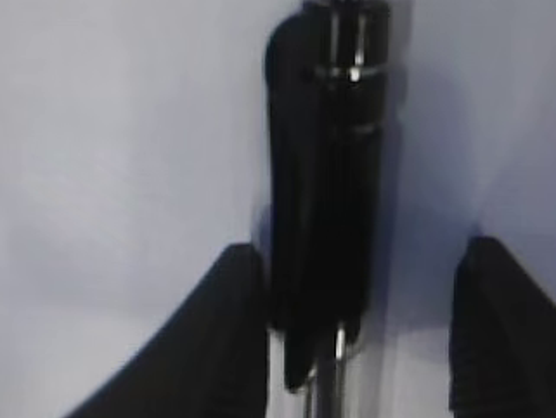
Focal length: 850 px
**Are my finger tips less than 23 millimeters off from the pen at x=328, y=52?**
No

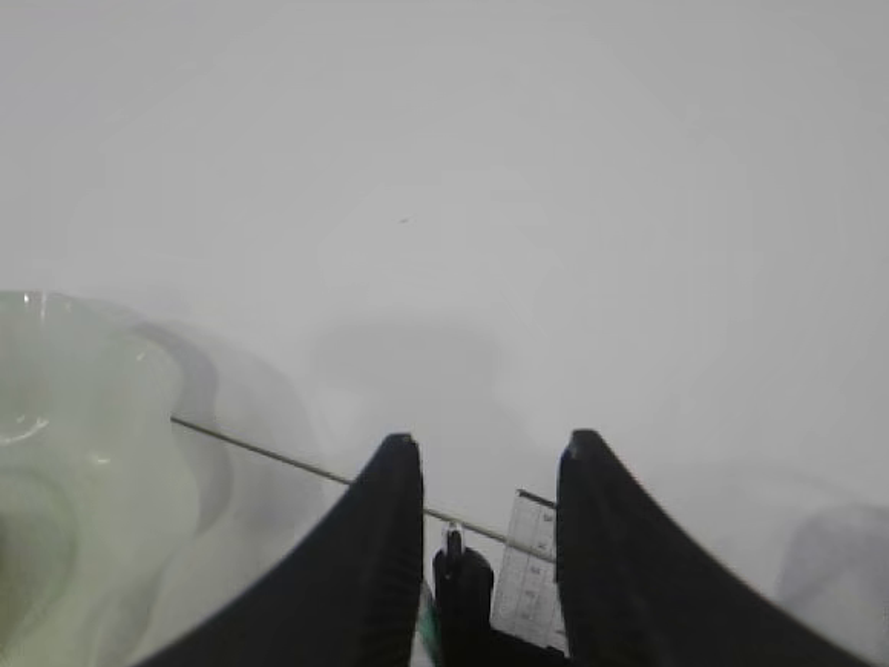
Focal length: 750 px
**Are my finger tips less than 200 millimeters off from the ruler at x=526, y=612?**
Yes

